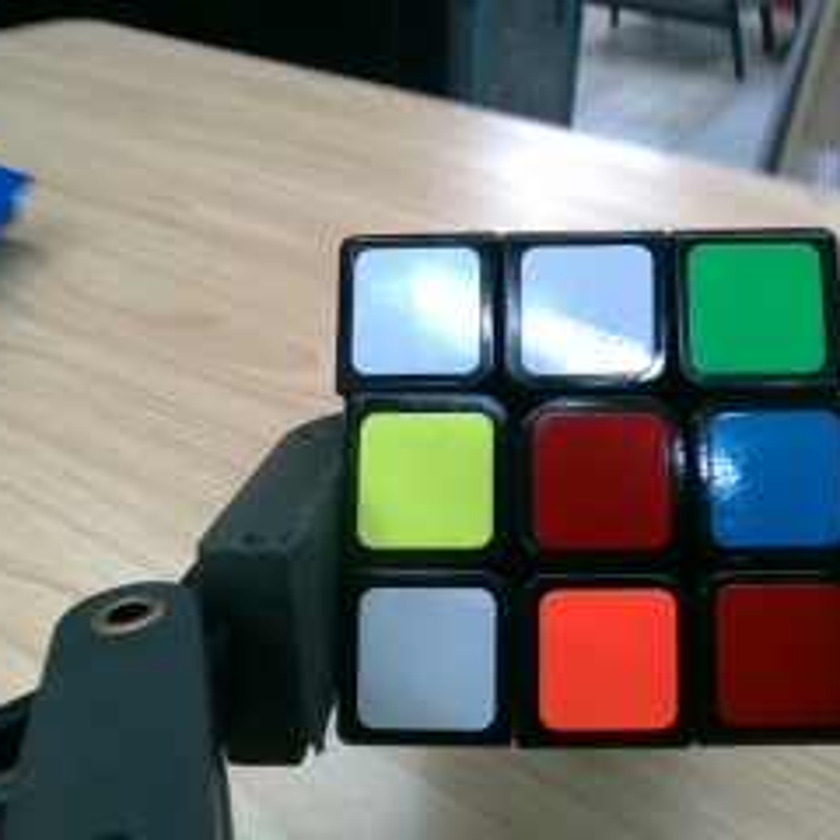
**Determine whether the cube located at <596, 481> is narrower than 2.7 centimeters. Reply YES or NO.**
YES

